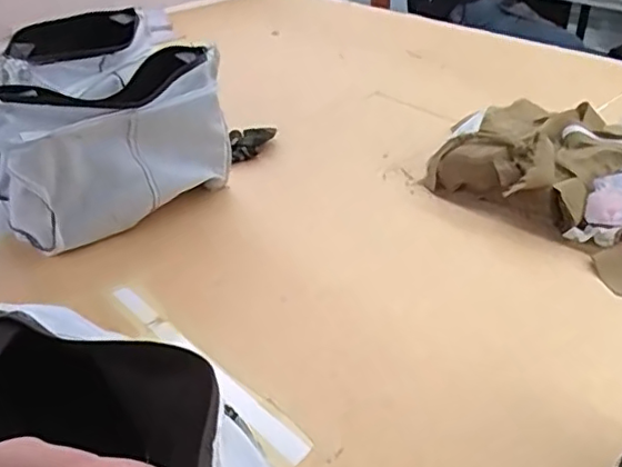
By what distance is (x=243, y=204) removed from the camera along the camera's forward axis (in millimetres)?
827

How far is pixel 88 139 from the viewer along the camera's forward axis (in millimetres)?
673

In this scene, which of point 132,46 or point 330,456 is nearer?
point 330,456

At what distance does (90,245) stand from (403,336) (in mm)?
385

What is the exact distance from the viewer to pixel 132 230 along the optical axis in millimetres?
776

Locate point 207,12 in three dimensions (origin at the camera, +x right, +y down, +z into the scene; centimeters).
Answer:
(-28.1, -59.8, 170.7)

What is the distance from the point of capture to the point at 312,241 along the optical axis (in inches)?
28.82

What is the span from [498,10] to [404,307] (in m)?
1.96

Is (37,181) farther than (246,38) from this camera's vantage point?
No

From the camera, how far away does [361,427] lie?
51.3cm

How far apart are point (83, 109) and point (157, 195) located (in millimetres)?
140

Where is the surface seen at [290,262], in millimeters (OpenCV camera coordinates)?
(-23, 33, 704)

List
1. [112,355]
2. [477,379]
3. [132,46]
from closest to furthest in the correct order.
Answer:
1. [112,355]
2. [477,379]
3. [132,46]

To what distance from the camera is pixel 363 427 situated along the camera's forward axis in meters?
0.51

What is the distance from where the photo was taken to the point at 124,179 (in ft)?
2.37

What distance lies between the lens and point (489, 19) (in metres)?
2.28

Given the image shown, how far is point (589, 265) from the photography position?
69.8 centimetres

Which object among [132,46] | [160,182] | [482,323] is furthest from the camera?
[132,46]

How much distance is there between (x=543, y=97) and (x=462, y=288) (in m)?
0.83

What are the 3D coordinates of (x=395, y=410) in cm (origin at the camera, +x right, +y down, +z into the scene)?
(7.2, 15.0, 52.5)

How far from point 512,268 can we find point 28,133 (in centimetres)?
53.3

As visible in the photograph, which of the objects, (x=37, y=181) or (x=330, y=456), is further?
(x=37, y=181)

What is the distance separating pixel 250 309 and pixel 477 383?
0.23m
